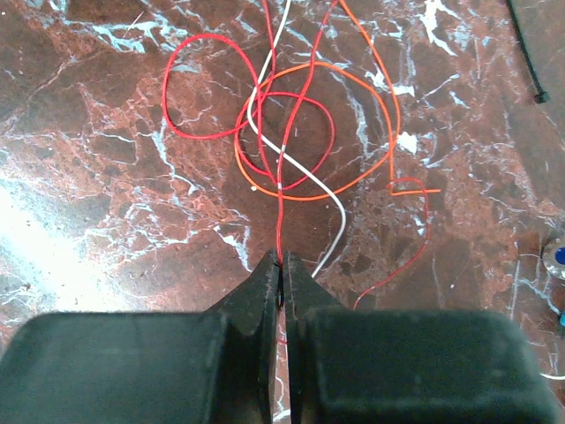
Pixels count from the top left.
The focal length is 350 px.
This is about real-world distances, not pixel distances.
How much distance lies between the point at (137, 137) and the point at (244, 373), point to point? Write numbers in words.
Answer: Nineteen centimetres
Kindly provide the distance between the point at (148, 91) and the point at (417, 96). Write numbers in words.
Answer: Nineteen centimetres
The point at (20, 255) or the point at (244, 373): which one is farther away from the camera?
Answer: The point at (20, 255)
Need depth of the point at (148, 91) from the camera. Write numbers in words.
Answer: Twenty-one centimetres
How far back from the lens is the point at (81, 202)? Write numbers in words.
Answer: Twenty-one centimetres
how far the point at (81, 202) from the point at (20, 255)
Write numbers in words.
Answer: Five centimetres
